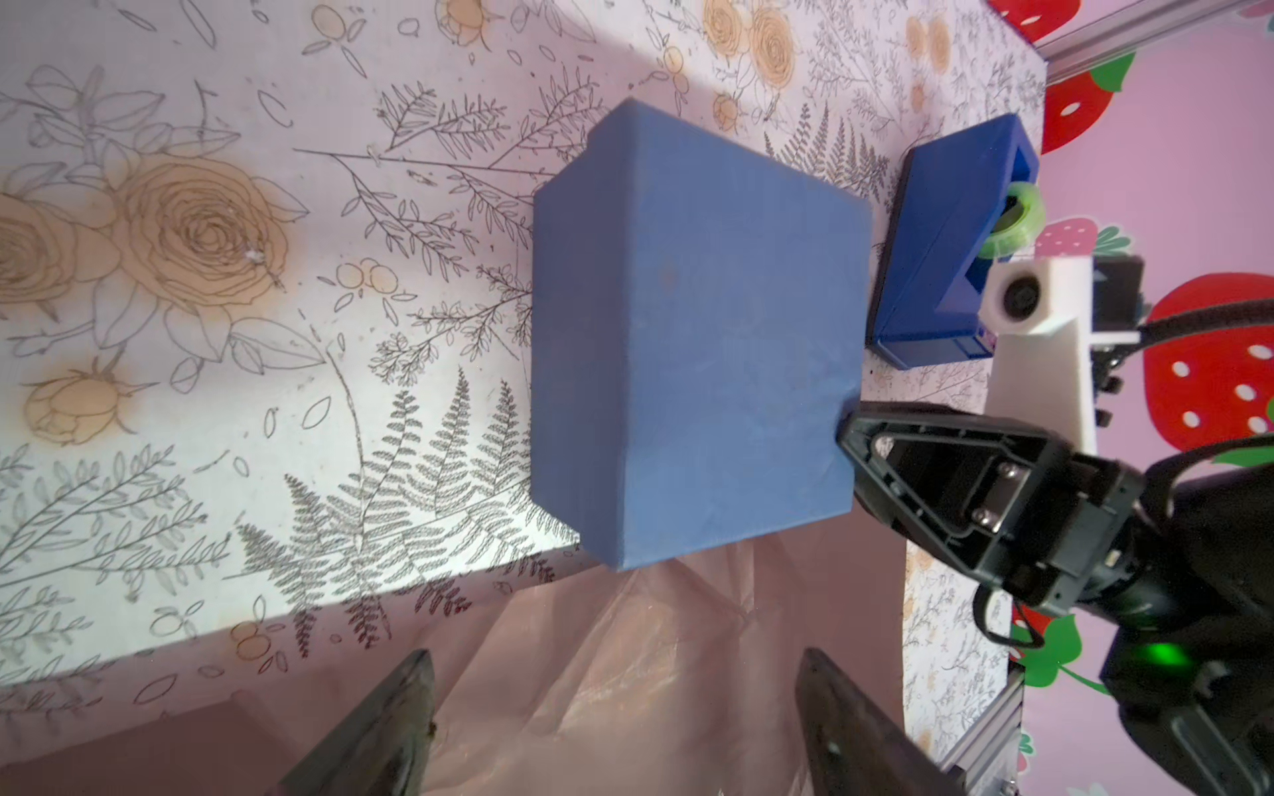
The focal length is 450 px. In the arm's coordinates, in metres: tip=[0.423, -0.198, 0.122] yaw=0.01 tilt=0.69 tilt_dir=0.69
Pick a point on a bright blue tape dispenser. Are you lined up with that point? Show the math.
Bright blue tape dispenser: at (944, 241)
Going straight down, the gripper lands at: (469, 536)
Error right in the image ≈ 0.313 m
Error up in the image ≈ 0.153 m
Image right, in the arm's axes = (cos(yaw), sin(yaw)) = (cos(0.01), sin(0.01)) = (1.000, 0.010)
Image up, in the arm's axes = (-sin(yaw), cos(yaw)) = (-0.010, 1.000)
Move = error right × image right + error up × image up = 0.313 × (1.000, 0.010) + 0.153 × (-0.010, 1.000) = (0.311, 0.156) m
Target = tip + move = (0.423, -0.198) + (0.311, 0.156) = (0.734, -0.042) m
Distance to move = √(0.311² + 0.156²) = 0.348 m
Lined up (within 0.02 m)? 0.348 ≥ 0.02, so no
